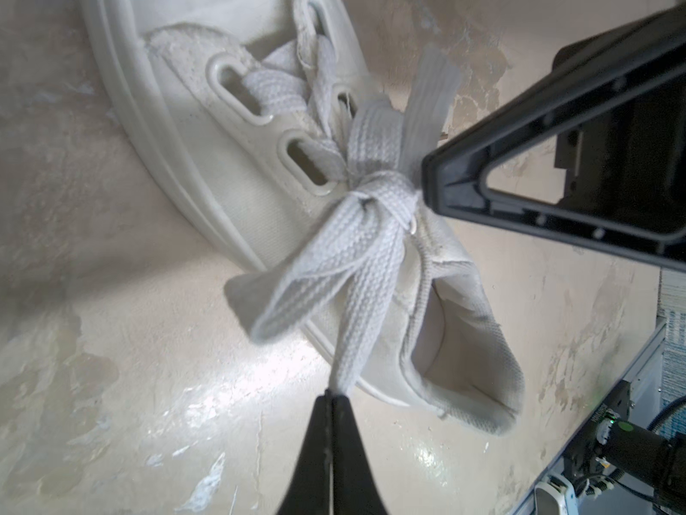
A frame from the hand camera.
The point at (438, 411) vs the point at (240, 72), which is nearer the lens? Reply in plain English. The point at (240, 72), I think.
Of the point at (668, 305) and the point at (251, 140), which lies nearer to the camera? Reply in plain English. The closer one is the point at (251, 140).
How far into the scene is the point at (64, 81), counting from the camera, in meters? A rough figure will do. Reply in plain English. That's 0.10m.
